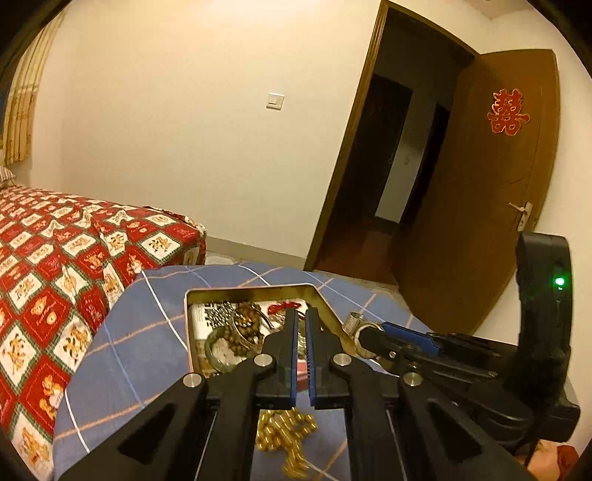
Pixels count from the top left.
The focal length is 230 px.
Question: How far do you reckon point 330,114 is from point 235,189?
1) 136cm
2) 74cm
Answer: 2)

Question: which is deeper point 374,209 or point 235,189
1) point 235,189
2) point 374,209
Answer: 2)

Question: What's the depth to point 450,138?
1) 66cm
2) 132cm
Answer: 2)

